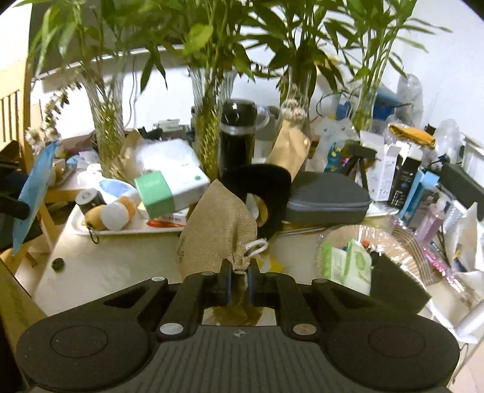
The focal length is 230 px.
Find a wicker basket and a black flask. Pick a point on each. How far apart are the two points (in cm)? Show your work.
Wicker basket: at (402, 251), depth ~ 38.6 cm
Black flask: at (237, 142), depth ~ 38.2 cm
Gap in the image plane ~ 40.6 cm
Depth gap = 38.6 - 38.2 = 0.4 cm
Straight-line distance = sqrt(gap in the image plane**2 + depth gap**2) = sqrt(40.6**2 + 0.4**2) = 40.6 cm
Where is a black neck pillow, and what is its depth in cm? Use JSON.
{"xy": [266, 193], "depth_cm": 38.4}
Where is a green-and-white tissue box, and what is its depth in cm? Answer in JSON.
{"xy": [169, 190], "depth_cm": 40.6}
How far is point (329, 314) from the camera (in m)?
0.064
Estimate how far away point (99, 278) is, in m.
0.331
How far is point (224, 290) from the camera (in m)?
0.092
